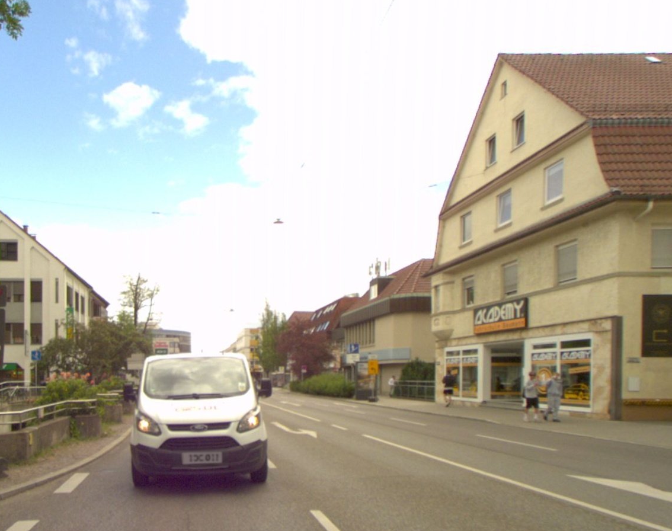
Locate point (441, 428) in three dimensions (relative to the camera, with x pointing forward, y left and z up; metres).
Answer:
(17.66, -3.11, -5.11)

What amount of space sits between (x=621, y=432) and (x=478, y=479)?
10592mm

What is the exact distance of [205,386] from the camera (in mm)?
9642

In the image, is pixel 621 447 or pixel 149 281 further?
pixel 149 281

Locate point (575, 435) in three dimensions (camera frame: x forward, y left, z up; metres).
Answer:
(16.87, -6.42, -4.89)

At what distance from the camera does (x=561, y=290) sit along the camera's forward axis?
2306 cm

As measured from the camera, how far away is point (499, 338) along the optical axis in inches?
1047

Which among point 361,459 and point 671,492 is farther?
point 361,459

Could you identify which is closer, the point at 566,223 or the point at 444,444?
the point at 444,444

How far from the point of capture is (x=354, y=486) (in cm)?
785

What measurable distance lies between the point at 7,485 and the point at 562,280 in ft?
69.3

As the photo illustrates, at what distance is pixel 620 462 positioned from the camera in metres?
11.5

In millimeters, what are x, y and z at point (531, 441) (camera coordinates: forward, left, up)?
(14702, -4658, -4485)

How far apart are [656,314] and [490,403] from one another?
8.40 meters

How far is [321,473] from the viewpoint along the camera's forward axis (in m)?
8.79

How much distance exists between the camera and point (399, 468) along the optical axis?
9600mm

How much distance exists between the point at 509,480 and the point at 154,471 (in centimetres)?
539

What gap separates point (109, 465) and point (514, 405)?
19850 mm

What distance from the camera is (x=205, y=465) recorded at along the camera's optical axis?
656 centimetres

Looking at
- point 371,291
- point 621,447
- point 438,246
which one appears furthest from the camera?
point 371,291

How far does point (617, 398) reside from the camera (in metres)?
19.8

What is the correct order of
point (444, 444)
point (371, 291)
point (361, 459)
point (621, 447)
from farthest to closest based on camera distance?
point (371, 291) → point (621, 447) → point (444, 444) → point (361, 459)

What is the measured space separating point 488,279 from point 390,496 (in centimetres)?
2163
